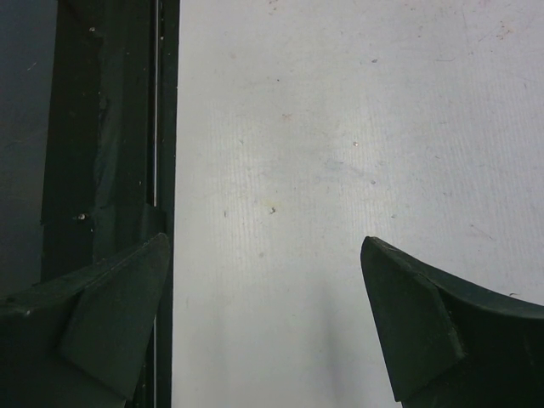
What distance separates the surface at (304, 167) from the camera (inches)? around 13.4 in
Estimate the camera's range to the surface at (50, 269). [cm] around 36.8 cm
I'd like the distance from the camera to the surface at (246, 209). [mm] around 343 mm
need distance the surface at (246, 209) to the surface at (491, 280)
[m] around 0.232 m
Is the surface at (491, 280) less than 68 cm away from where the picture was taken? yes
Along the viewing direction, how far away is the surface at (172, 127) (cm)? around 38.2 cm
